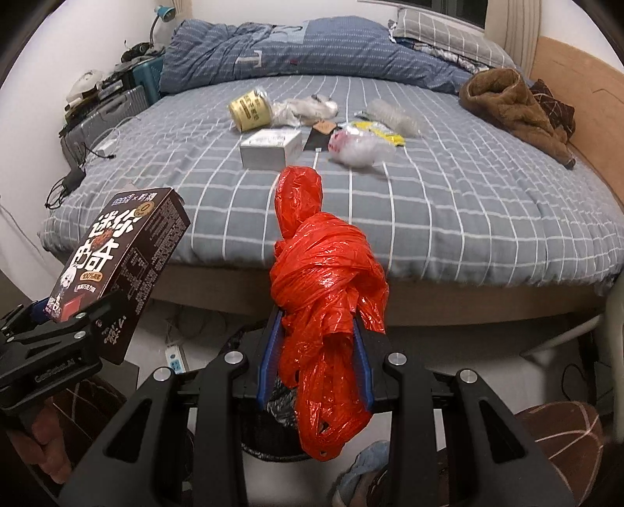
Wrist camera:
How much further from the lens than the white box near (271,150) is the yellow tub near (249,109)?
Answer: 7.2 cm
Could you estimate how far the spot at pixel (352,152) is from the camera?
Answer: 28.9 cm
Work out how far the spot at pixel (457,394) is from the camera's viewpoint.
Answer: 5.5 cm
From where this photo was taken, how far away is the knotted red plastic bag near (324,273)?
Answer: 10.5 cm
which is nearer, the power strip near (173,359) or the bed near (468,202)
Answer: the bed
